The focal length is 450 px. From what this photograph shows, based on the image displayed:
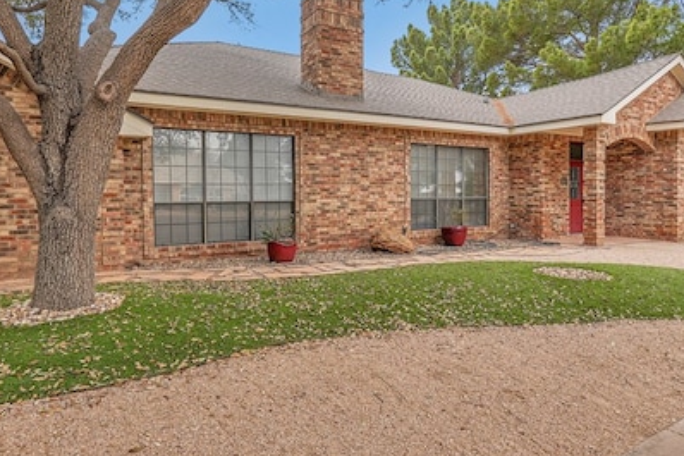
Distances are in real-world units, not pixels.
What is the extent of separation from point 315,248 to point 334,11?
553 centimetres

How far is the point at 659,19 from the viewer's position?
15.1 meters

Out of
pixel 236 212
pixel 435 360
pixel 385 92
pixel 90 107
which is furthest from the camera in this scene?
pixel 385 92

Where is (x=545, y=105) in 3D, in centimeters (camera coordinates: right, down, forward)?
(577, -347, 1258)

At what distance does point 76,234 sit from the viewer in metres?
4.76

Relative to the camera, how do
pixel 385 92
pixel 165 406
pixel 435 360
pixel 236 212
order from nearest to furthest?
pixel 165 406 < pixel 435 360 < pixel 236 212 < pixel 385 92

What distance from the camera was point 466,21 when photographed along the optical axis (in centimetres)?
2432

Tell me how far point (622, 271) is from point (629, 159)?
24.5 ft

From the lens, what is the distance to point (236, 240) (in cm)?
891

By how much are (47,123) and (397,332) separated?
14.3 feet

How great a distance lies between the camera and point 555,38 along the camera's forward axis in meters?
19.4

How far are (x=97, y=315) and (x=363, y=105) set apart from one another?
7.05 m

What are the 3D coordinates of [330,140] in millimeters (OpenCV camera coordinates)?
(-235, -1897, 9560)

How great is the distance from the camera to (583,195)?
12219mm

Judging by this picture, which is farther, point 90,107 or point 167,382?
point 90,107

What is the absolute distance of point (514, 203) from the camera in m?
12.3

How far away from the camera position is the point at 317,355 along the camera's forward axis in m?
4.00

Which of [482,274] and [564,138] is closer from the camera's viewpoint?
[482,274]

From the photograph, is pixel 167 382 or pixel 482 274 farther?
pixel 482 274

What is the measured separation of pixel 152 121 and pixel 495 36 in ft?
57.5

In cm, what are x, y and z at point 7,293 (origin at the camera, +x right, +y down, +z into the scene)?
(-418, 81, 564)

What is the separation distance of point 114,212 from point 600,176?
10.6 m

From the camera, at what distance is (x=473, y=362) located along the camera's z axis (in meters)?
3.90
